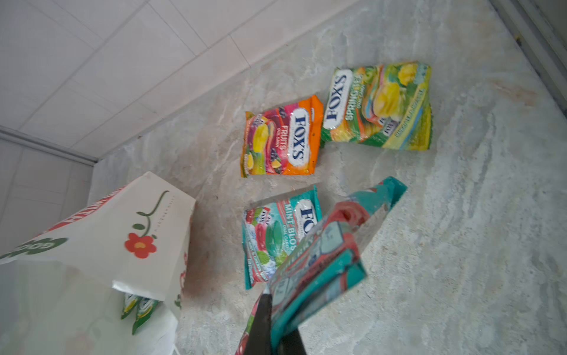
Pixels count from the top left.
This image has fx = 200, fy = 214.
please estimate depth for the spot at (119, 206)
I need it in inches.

Approx. 11.5 inches.

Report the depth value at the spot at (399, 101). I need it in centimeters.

Approx. 29.1 centimeters.

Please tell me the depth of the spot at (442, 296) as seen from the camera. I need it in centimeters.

Approx. 23.9 centimeters.

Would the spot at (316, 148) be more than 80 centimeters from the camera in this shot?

No.

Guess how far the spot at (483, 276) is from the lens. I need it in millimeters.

Approx. 228 millimeters.

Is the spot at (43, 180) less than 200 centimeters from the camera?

Yes.

